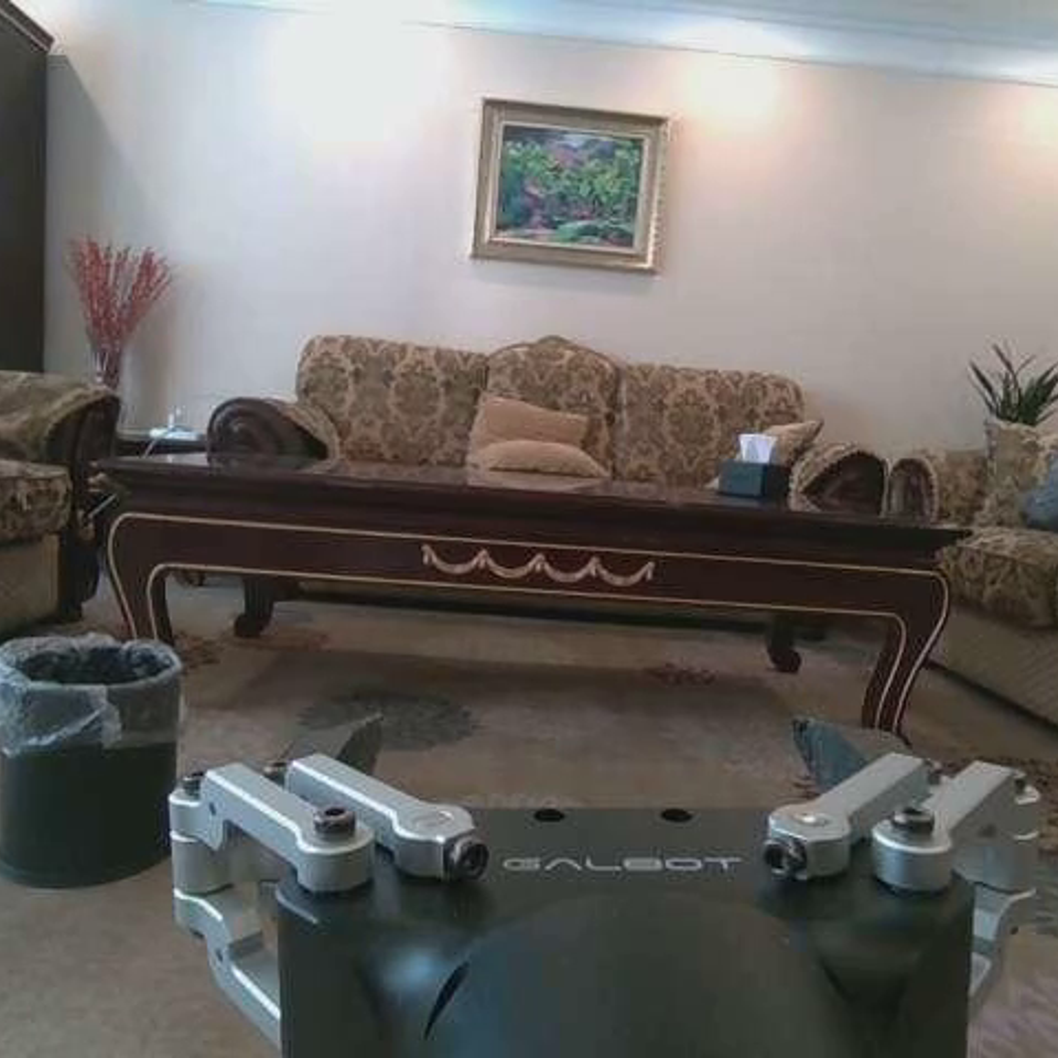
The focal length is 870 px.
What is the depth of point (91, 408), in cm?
236.2
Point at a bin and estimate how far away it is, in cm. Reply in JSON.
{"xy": [82, 715], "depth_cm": 107.7}
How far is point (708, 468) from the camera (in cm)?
344.1
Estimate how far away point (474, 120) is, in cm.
369.6
